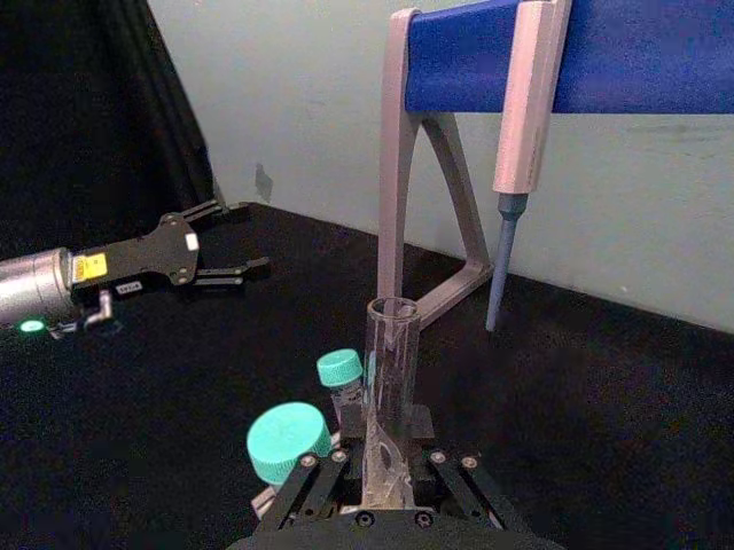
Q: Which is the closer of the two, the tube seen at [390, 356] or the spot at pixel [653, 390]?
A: The tube seen at [390, 356] is closest.
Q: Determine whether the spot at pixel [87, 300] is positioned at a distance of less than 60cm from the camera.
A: Yep.
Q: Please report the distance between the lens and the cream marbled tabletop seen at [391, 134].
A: I can't tell, because I don't see any cream marbled tabletop.
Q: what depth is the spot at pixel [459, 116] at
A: About 46.7cm.
